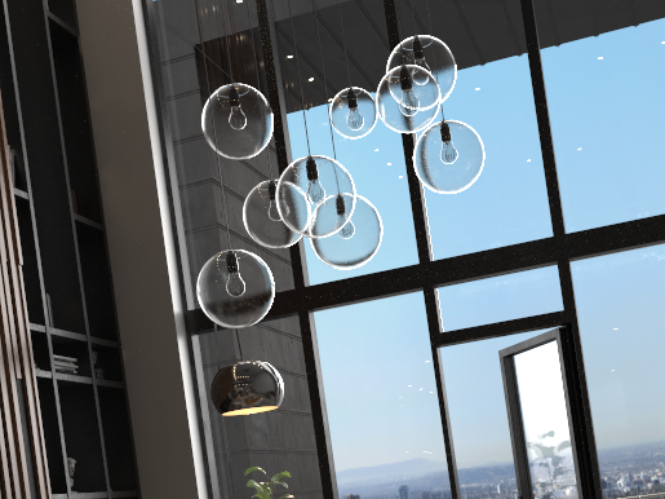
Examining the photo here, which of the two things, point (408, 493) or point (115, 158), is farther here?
point (115, 158)

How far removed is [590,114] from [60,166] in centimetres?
340

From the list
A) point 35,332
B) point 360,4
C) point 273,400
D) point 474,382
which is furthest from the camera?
point 474,382

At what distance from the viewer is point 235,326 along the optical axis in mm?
3447

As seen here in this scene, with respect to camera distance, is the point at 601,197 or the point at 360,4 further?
the point at 360,4

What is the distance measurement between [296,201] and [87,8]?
5.40 m

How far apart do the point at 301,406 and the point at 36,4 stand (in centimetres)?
314

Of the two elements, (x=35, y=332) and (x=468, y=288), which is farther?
(x=468, y=288)

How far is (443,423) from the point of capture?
23.7 feet

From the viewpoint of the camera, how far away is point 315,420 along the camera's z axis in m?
7.47

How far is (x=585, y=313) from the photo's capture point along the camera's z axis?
7.21 metres

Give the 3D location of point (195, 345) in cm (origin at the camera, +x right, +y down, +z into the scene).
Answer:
(-95, 66, 786)

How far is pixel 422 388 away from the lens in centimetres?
741

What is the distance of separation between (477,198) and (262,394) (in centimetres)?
317

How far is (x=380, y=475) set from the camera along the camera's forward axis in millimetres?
7386

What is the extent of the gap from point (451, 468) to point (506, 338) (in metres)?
18.0

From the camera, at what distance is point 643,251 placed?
7187 mm

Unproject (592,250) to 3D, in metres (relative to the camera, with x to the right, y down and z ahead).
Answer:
(1.60, 0.02, 7.17)

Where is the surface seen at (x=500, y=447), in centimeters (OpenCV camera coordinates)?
(368, 428, 2451)

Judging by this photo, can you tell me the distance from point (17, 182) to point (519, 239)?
3.15 metres

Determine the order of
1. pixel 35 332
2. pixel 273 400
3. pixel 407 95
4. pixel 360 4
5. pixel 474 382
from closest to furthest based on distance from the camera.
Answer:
pixel 407 95, pixel 273 400, pixel 35 332, pixel 360 4, pixel 474 382

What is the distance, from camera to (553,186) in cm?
731

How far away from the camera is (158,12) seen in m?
8.44
